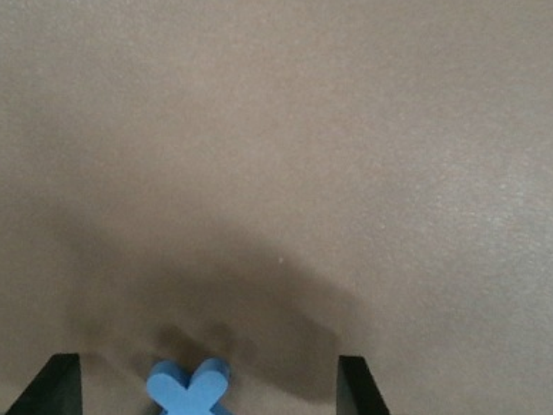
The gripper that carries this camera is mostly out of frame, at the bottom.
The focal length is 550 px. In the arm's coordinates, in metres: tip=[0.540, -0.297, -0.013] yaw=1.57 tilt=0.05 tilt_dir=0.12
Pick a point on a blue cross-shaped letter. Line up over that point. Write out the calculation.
Blue cross-shaped letter: pixel (188, 398)
Where the gripper would land: (207, 396)
Offset right in the image ≈ -0.004 m
Offset up in the image ≈ 0.007 m
Image right, in the arm's axes = (cos(yaw), sin(yaw)) = (cos(1.57), sin(1.57)) = (0.001, 1.000)
Image up, in the arm's axes = (-sin(yaw), cos(yaw)) = (-1.000, 0.001)
Move = offset right × image right + offset up × image up = -0.004 × (0.001, 1.000) + 0.007 × (-1.000, 0.001) = (-0.007, -0.004) m
Target = tip + move = (0.540, -0.297) + (-0.007, -0.004) = (0.533, -0.301) m
Distance to move = √((-0.007)² + (-0.004)²) = 0.008 m
Lined up already (within 0.02 m)? 0.008 < 0.02, so yes
